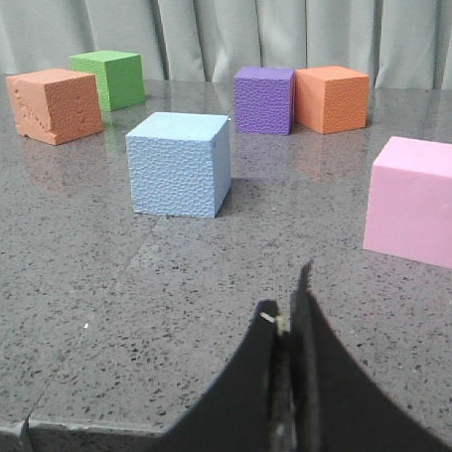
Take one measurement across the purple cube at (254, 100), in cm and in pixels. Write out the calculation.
Actual size ≈ 6.2 cm
Edges: (234, 100), (292, 100)
Apparent size = 292 - 234 = 58 px
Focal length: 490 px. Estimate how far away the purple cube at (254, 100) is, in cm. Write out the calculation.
Depth = focal length * actual size / apparent size = 490 * 6.2 / 58 = 52.4 cm
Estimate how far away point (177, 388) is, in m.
0.211
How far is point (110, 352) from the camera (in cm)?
23.1
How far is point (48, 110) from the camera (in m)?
0.471
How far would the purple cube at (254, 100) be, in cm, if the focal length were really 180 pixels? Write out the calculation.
Depth = focal length * actual size / apparent size = 180 * 6.2 / 58 = 19.2 cm
